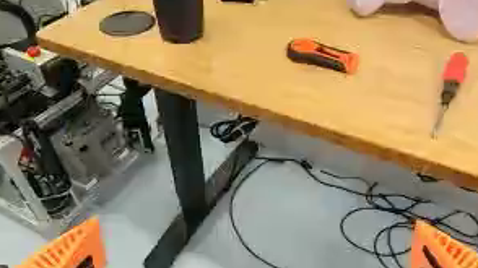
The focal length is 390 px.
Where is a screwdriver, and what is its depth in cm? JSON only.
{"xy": [454, 77], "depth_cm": 50.4}
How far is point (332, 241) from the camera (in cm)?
116.8
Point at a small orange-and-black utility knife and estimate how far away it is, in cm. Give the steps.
Pixel: (304, 52)
Opposite edges: (287, 47), (357, 63)
Span in pixels = sqrt((357 - 287)**2 + (63 - 47)**2) = 72 px
Physical span ~ 10.1 cm
Distance from the camera = focal length * physical span / span in pixels = 390 * 10.1 / 72 = 54.7 cm
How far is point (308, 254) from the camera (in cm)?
113.4
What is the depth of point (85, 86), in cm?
101.6
